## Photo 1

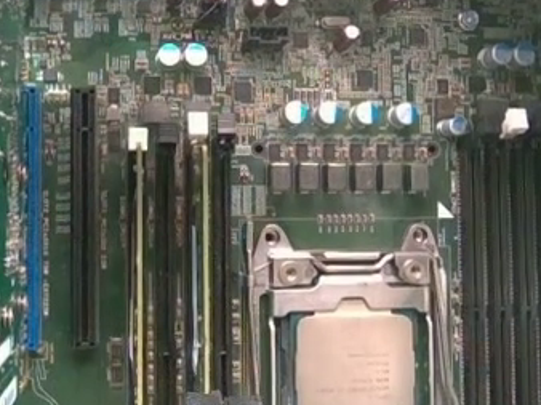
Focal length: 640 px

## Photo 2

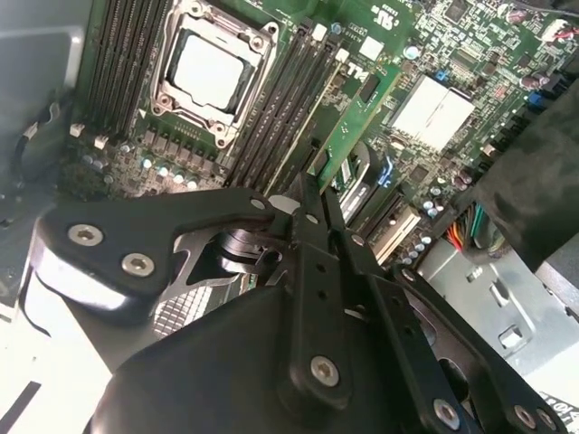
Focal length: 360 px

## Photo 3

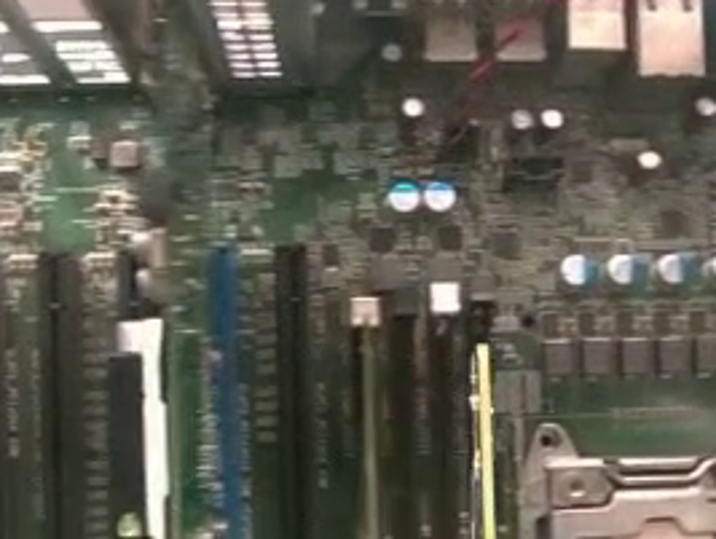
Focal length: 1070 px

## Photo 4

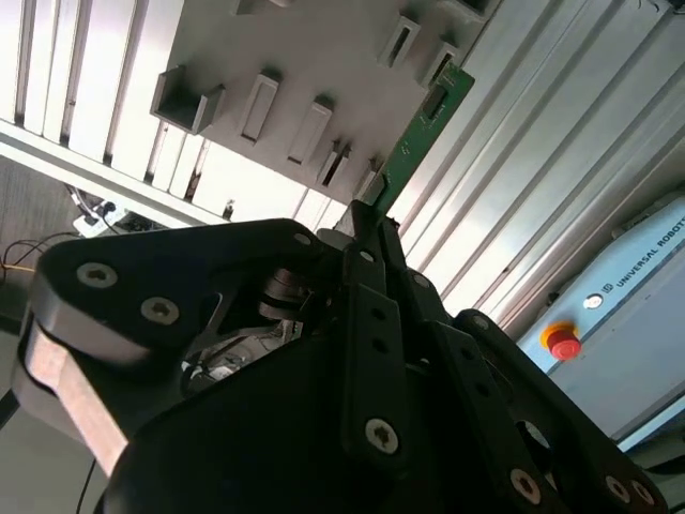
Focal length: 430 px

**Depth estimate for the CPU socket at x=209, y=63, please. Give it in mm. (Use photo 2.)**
Approx. 255 mm

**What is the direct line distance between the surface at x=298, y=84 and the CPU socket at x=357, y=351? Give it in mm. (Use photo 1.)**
Approx. 99 mm

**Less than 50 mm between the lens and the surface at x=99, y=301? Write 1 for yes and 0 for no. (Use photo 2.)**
0

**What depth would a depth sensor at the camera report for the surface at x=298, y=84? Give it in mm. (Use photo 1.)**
Approx. 238 mm

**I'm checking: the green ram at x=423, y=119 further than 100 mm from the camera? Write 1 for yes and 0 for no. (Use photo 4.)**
1

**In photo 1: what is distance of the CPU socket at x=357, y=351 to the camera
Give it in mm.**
Approx. 235 mm

